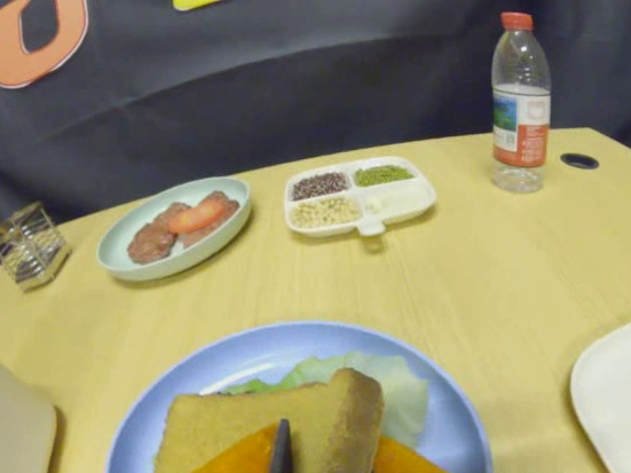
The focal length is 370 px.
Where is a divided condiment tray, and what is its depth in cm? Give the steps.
Location: (342, 204)
Edges: (284, 211), (432, 186)
Span in pixels = sqrt((432 - 284)^2 + (211 - 186)^2) = 150 px
Physical span: about 16.0 cm
Depth = focal length * physical span / span in pixels = 370 * 16.0 / 150 = 39.5 cm
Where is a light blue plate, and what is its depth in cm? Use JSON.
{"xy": [257, 353], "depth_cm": 22.4}
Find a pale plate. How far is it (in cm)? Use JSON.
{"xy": [190, 192], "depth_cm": 47.6}
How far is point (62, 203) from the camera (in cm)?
62.6
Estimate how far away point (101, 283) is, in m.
0.37
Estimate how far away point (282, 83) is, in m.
0.56
